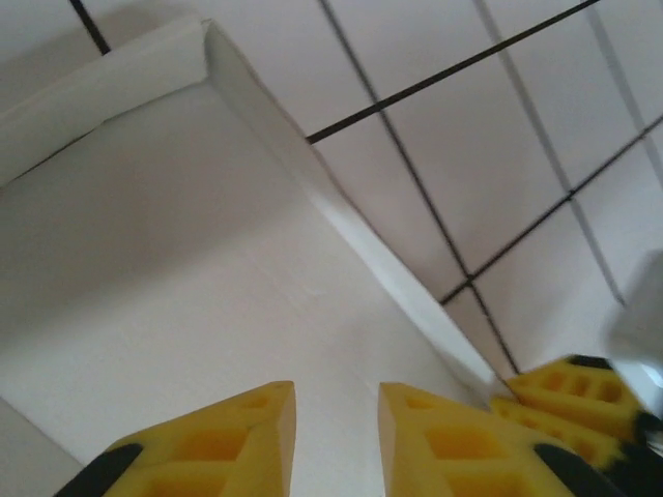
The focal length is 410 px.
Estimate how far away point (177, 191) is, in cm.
15.9
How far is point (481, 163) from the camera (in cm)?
22.6
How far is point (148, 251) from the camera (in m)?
0.15
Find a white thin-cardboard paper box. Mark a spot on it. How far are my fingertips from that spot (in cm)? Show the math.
Where the fingertips would meet: pixel (335, 399), depth ≈ 9.4 cm
White thin-cardboard paper box: pixel (190, 264), depth ≈ 15.8 cm
Ahead = object depth − fingertip depth = 15.8 − 9.4 = 6.4 cm
Right of the fingertips ≈ -5.5 cm
Down from the fingertips ≈ -2.9 cm
Distance = √(ahead² + right² + down²) = √(6.4² + (-5.5)² + (-2.9)²) = 8.9 cm
